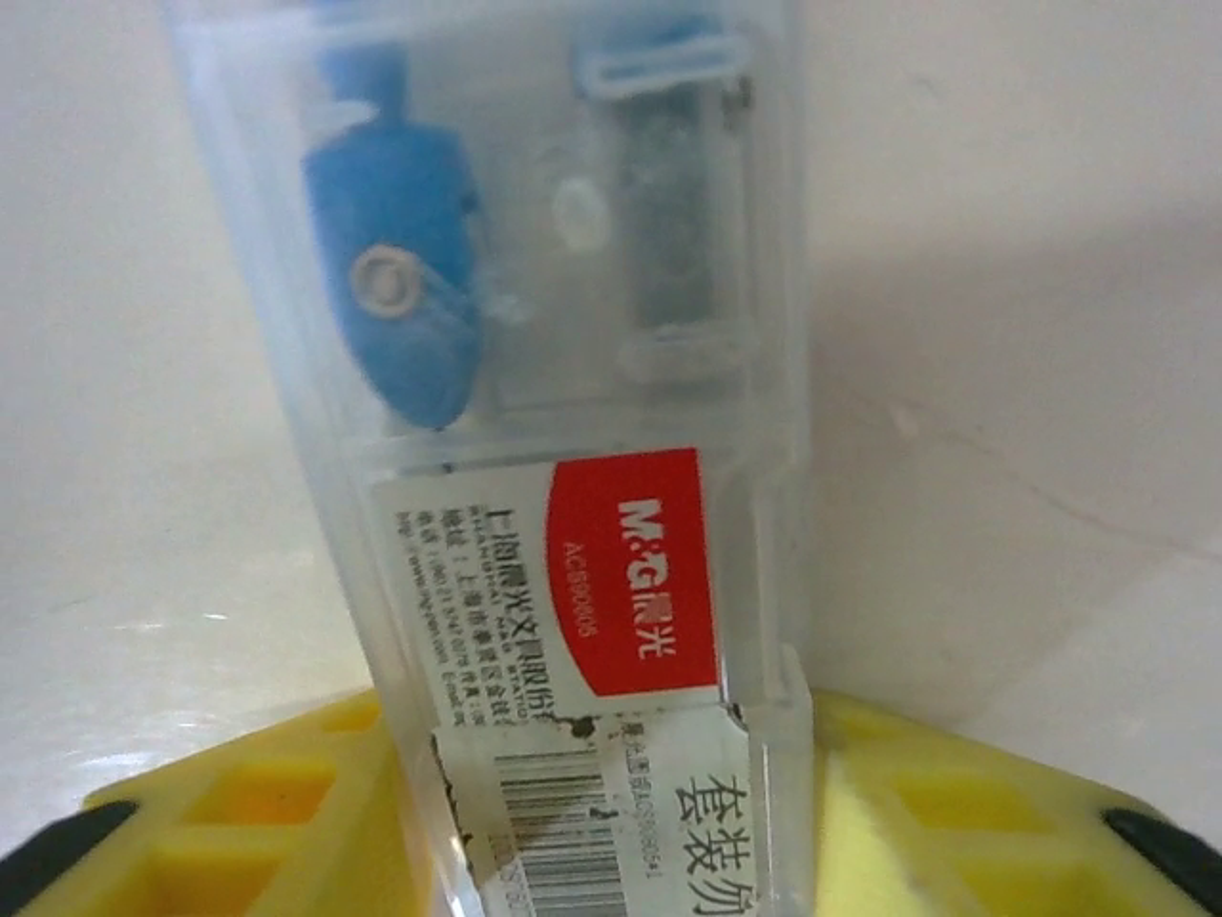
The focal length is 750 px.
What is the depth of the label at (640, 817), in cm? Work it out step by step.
Actual size ≈ 3.0 cm
Edge pixels: (461, 832), (753, 809)
Apparent size = √((753 - 461)² + (832 - 809)²) = 293 px
Depth = focal length · actual size / apparent size = 750 · 3.0 / 293 = 7.7 cm
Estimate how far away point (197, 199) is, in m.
0.066
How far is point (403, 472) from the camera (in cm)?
6.1
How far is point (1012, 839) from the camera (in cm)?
6.0
